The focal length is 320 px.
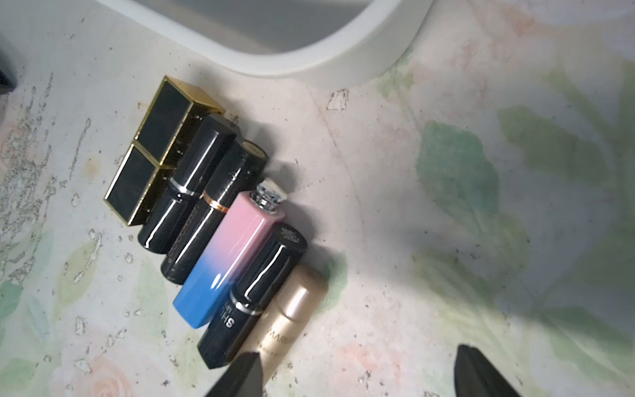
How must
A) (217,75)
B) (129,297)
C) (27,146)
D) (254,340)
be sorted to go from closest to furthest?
(254,340) → (217,75) → (129,297) → (27,146)

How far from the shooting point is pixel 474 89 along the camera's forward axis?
131 millimetres

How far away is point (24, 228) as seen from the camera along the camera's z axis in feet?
0.819

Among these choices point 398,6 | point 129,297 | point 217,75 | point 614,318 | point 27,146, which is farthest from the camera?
point 27,146

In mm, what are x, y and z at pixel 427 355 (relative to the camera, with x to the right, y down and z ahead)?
(51, 67, 145)

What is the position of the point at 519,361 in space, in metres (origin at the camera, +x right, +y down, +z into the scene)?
(0.086, 0.065, 0.130)

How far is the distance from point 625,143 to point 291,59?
5.13 inches

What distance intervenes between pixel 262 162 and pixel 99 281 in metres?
0.144

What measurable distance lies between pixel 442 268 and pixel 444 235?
1.4 cm

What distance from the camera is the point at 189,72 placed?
0.618 ft

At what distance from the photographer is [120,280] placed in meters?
0.216

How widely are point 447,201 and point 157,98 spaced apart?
152 millimetres

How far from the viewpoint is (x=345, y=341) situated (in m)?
0.160

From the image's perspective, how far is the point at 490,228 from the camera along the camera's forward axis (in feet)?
0.431

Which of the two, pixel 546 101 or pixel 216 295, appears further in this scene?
pixel 216 295

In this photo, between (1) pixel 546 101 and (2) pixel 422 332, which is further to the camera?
(2) pixel 422 332

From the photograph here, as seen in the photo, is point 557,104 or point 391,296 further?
point 391,296

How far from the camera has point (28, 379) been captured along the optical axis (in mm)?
255

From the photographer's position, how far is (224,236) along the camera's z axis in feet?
0.530

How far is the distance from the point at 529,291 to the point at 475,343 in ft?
0.104

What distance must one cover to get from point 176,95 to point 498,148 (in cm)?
15.6

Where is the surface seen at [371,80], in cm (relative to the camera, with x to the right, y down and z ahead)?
(2.7, -5.3, 14.8)

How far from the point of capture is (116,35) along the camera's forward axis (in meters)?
0.209
